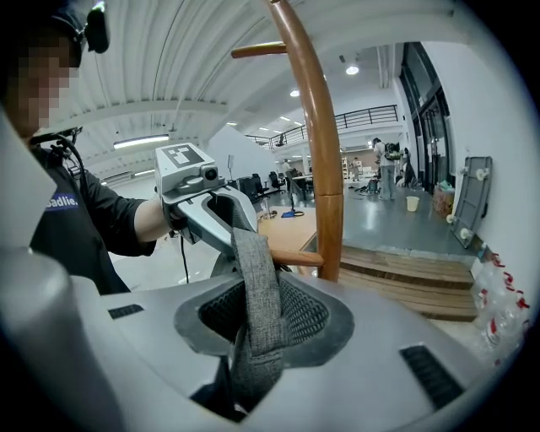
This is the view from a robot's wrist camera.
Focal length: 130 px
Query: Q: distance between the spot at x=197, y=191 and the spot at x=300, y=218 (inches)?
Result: The distance is about 50.7 in.
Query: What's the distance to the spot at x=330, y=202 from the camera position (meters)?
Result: Roughly 0.124 m.
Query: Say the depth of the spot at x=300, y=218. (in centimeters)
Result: Estimated at 136.8 cm.
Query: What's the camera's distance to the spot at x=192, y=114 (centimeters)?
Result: Looks like 202.3 cm.
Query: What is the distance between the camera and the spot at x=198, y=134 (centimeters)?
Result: The spot at x=198, y=134 sits about 315.0 cm away.
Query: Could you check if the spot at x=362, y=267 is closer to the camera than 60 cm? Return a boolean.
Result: false
